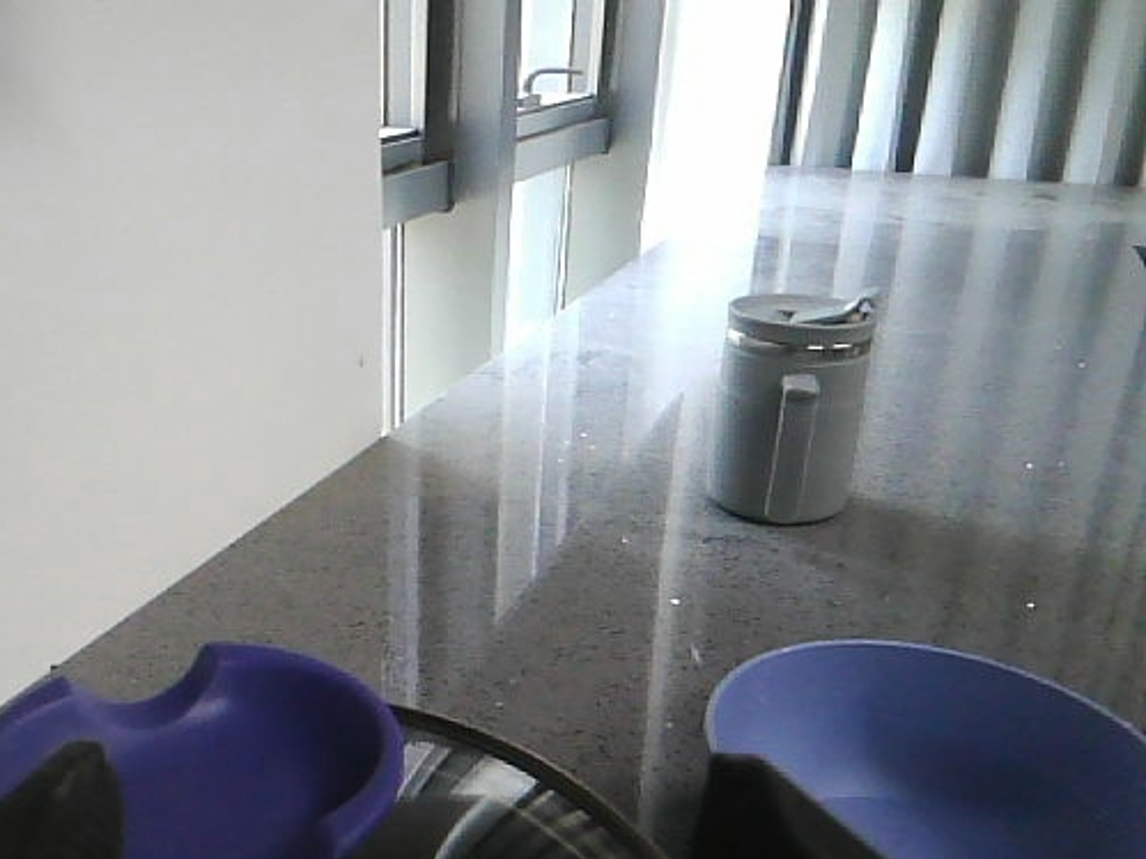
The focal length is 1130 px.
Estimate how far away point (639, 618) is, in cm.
58.8
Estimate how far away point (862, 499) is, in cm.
73.0
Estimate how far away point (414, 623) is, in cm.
57.9
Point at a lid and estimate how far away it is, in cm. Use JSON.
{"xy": [786, 320], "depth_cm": 68.3}
